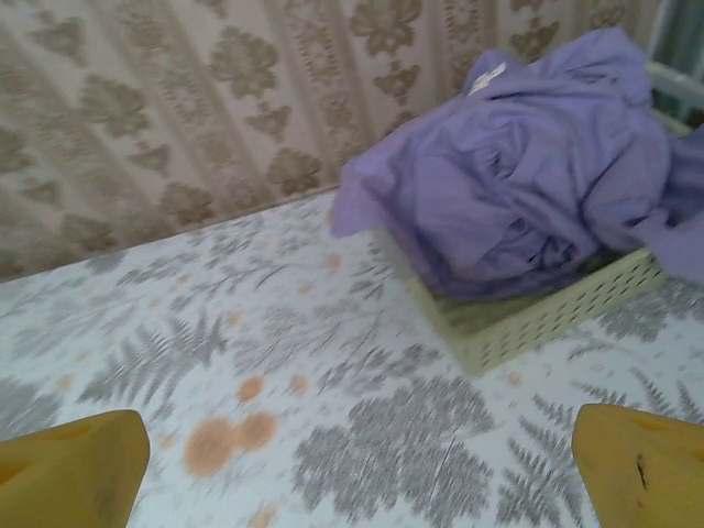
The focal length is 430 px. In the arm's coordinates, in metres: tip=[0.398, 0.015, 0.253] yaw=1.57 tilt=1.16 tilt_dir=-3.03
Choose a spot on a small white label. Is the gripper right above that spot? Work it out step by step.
Small white label: at (487, 75)
Going straight down, the gripper lands: below the picture
Gap right in the picture ≈ 0.091 m
Gap up in the picture ≈ 0.318 m
Picture right, in the arm's axes = (cos(yaw), sin(yaw)) = (cos(1.57), sin(1.57)) = (0.001, 1.000)
Picture up, in the arm's axes = (-sin(yaw), cos(yaw)) = (-1.000, 0.001)
Move = gap right * picture right + gap up * picture up = 0.091 * (0.001, 1.000) + 0.318 * (-1.000, 0.001) = (-0.318, 0.091) m
Goal = tip + move = (0.398, 0.015) + (-0.318, 0.091) = (0.080, 0.106) m
Length of the move = sqrt((-0.318)^2 + 0.091^2) = 0.331 m
Lined up (within 0.02 m)? 0.331 >= 0.02, so no
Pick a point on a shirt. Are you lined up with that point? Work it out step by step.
Shirt: at (517, 187)
Going straight down, the gripper lands: below the picture
Gap right in the picture ≈ 0.094 m
Gap up in the picture ≈ 0.236 m
Picture right, in the arm's axes = (cos(yaw), sin(yaw)) = (cos(1.57), sin(1.57)) = (0.001, 1.000)
Picture up, in the arm's axes = (-sin(yaw), cos(yaw)) = (-1.000, 0.001)
Move = gap right * picture right + gap up * picture up = 0.094 * (0.001, 1.000) + 0.236 * (-1.000, 0.001) = (-0.236, 0.094) m
Goal = tip + move = (0.398, 0.015) + (-0.236, 0.094) = (0.162, 0.109) m
Length of the move = sqrt((-0.236)^2 + 0.094^2) = 0.254 m
Lined up (within 0.02 m)? 0.254 >= 0.02, so no
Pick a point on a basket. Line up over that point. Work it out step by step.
Basket: at (528, 319)
Going straight down, the gripper lands: below the picture
Gap right in the picture ≈ 0.072 m
Gap up in the picture ≈ 0.120 m
Picture right, in the arm's axes = (cos(yaw), sin(yaw)) = (cos(1.57), sin(1.57)) = (0.001, 1.000)
Picture up, in the arm's axes = (-sin(yaw), cos(yaw)) = (-1.000, 0.001)
Move = gap right * picture right + gap up * picture up = 0.072 * (0.001, 1.000) + 0.120 * (-1.000, 0.001) = (-0.120, 0.072) m
Goal = tip + move = (0.398, 0.015) + (-0.120, 0.072) = (0.278, 0.087) m
Length of the move = sqrt((-0.120)^2 + 0.072^2) = 0.140 m
Already lined up (within 0.02 m)? 0.140 >= 0.02, so no
